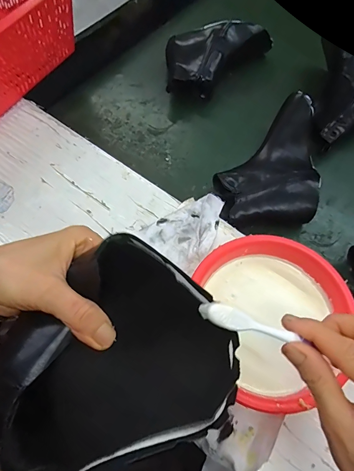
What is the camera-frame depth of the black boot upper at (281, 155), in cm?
54.7
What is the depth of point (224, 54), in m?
0.62
